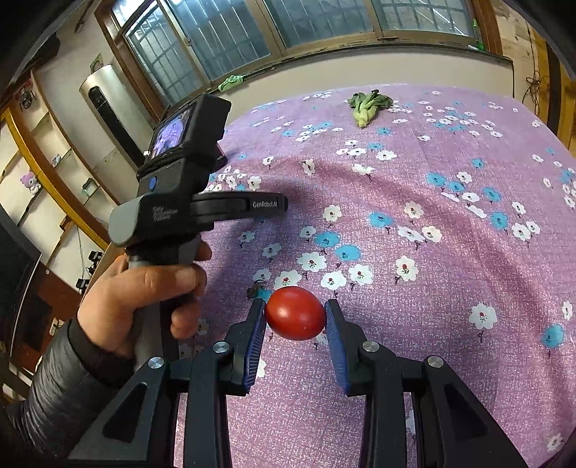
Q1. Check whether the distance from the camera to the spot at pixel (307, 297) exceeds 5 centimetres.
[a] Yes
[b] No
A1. [a] Yes

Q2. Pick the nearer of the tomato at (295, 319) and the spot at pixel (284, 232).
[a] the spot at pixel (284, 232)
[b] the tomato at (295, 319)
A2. [b] the tomato at (295, 319)

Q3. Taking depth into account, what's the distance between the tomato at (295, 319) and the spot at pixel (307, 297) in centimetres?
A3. 1.3 centimetres.

